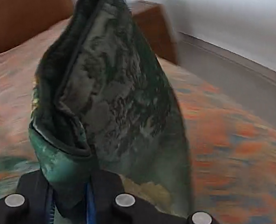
<question>dist the point at (15, 32) to the point at (26, 85)? Answer in meters. Tell me briefly.</question>
<answer>Somewhere around 0.96 metres.</answer>
<question>how far away is the point at (111, 211) from the camera in this shot
Answer in meters. Tell me briefly.</question>
<answer>Roughly 0.08 metres.</answer>
<question>What distance is the point at (26, 85) from the camera at? Answer in meters. Tell me briefly.</question>
<answer>The depth is 0.92 metres.</answer>
<question>Compute the depth of the point at (19, 42) in camera coordinates. Answer in meters. Tell me briefly.</question>
<answer>About 1.65 metres.</answer>
<question>How far from the camera would you say the point at (28, 2) is? Answer in meters. Tell me briefly.</question>
<answer>That's 1.59 metres.</answer>
<question>Based on this photo, what's the distance between the point at (111, 211) and the point at (6, 17)? Answer in meters. Tell me briefly.</question>
<answer>They're about 1.88 metres apart.</answer>
